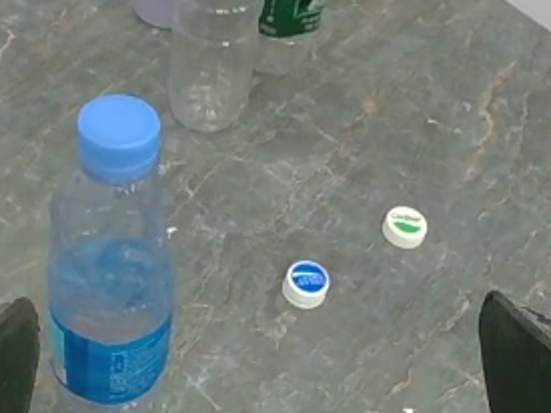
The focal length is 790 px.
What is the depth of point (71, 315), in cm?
36.2
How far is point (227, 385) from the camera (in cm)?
48.8
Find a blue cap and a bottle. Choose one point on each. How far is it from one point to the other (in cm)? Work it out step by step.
Blue cap: at (121, 127), depth ≈ 30.2 cm
Bottle: at (111, 277), depth ≈ 34.1 cm
Difference across the image ≈ 6.2 cm
Depth difference = 34.1 − 30.2 = 3.9 cm
Straight-line distance = √(difference across the image² + depth difference²) = √(6.2² + 3.9²) = 7.3 cm
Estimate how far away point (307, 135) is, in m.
0.65
